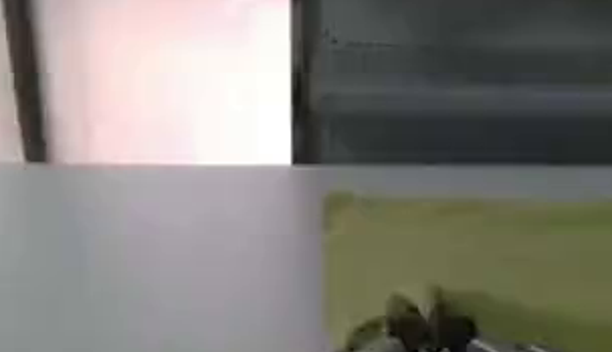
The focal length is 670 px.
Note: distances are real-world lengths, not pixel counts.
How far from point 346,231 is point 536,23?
1.134 m

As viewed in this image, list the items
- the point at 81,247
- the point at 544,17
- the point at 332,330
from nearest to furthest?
the point at 332,330
the point at 81,247
the point at 544,17

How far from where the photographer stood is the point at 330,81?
1180mm

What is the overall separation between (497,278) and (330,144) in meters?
1.102

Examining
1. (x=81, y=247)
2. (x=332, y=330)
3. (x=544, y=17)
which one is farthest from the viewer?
(x=544, y=17)

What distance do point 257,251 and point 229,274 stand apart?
0.033 metres

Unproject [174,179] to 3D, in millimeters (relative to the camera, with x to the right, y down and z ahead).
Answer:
(-106, 2, 568)

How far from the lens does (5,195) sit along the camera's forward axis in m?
0.537

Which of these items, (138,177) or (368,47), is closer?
(138,177)

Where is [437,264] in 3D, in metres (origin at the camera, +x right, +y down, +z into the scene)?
(0.085, 0.057, 0.424)

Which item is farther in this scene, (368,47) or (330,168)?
(368,47)

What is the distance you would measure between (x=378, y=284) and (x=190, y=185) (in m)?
0.216

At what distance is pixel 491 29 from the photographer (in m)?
1.430

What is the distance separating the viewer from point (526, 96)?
110.5 cm

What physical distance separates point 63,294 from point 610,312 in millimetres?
313

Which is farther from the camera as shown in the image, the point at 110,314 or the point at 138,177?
the point at 138,177

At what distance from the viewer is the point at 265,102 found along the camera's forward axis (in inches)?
67.67

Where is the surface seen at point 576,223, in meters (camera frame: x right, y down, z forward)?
(0.202, 0.036, 0.477)

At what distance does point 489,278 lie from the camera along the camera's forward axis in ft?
1.331

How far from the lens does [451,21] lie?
1.427 metres

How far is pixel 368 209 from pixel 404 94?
644 millimetres

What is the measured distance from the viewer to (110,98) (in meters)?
1.755

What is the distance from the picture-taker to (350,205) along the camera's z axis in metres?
0.509
